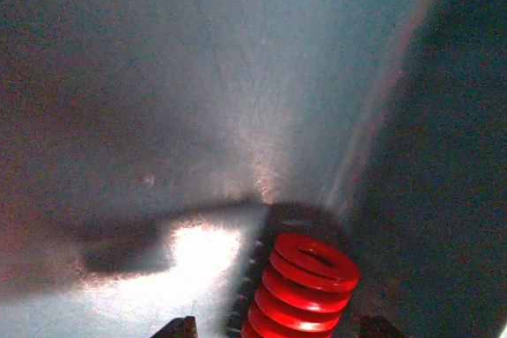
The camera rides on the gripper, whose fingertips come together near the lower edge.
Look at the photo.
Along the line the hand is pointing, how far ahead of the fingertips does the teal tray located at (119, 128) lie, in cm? ~1.9 centimeters.
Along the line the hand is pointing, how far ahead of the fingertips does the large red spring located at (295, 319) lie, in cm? ~0.7 centimeters.
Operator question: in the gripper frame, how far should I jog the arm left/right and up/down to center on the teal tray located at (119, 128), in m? Left: 0.042 meters, up: 0.052 meters.
